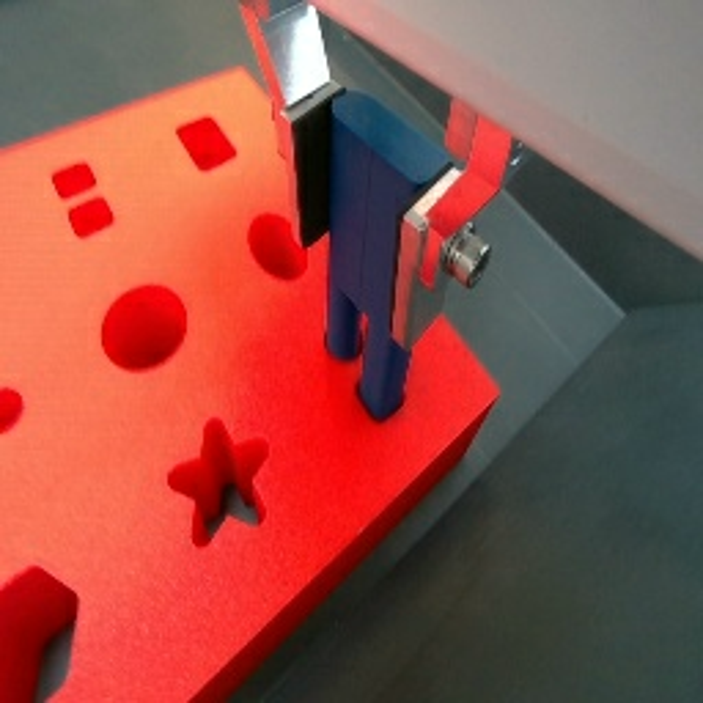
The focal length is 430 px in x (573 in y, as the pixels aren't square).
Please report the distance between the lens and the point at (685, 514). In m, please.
From the viewpoint of this photo, the point at (685, 514) is 0.149m away.

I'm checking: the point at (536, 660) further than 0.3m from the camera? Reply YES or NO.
NO.

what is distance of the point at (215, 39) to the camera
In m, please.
The z-distance from the camera to the point at (215, 39) is 0.388m.

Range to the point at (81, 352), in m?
From where the picture was taken, the point at (81, 352) is about 0.178m away.

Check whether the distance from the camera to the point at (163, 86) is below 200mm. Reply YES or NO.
NO.

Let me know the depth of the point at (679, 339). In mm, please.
The camera is separated from the point at (679, 339) by 233mm.

